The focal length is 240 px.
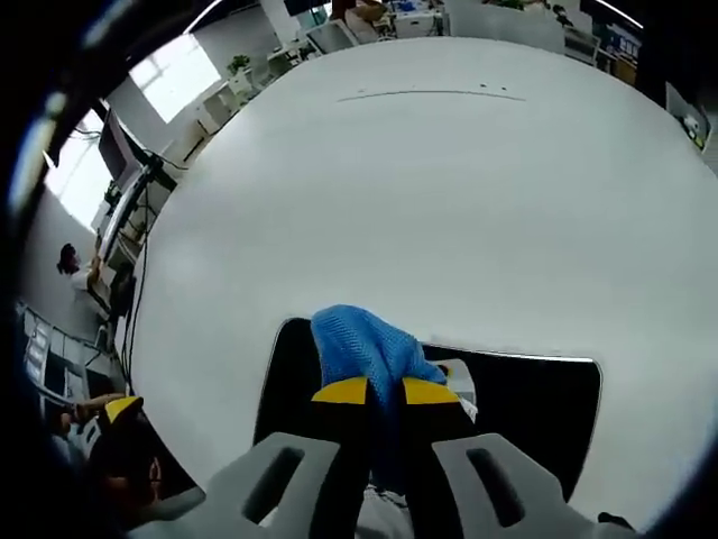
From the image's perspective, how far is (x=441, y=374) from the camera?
0.361ft

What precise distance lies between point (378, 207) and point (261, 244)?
0.382ft

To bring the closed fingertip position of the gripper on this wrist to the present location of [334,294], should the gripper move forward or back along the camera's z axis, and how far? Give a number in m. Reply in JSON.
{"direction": "forward", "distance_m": 0.038}

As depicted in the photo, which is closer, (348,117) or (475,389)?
(475,389)

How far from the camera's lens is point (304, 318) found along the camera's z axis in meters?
0.163

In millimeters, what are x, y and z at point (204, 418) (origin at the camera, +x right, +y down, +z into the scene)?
(-158, 137, 150)

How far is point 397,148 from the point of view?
0.217 metres

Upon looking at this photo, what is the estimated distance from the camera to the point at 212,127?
100.92 inches

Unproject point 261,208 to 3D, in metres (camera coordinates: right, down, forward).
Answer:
(-0.121, -0.072, 0.234)

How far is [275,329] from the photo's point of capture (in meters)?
0.168

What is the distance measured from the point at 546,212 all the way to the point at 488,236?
6.3 centimetres

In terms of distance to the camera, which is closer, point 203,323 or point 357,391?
point 357,391

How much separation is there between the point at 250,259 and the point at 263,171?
14.2 cm

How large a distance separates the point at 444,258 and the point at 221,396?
216mm

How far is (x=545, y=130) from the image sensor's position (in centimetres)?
18.7

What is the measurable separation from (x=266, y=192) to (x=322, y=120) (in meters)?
0.148

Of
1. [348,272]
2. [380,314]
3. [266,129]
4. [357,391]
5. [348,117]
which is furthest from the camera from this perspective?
[266,129]

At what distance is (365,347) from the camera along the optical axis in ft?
0.338

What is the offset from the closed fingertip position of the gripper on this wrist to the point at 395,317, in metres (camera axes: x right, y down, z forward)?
(0.004, -0.028, 0.020)

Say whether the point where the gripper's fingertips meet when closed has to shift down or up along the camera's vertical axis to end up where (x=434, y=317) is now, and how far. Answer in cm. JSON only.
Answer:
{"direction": "up", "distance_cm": 2.8}

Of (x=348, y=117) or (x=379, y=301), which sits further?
(x=348, y=117)

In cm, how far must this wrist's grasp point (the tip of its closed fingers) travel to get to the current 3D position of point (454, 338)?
4.2

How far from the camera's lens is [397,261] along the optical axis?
165 mm

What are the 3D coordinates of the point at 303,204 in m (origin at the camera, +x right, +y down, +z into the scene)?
(-0.066, -0.067, 0.215)

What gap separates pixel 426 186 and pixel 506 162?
0.285 feet

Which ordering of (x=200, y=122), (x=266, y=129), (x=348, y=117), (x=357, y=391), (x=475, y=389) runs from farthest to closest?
(x=200, y=122) → (x=266, y=129) → (x=348, y=117) → (x=475, y=389) → (x=357, y=391)

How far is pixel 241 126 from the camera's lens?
1.453ft
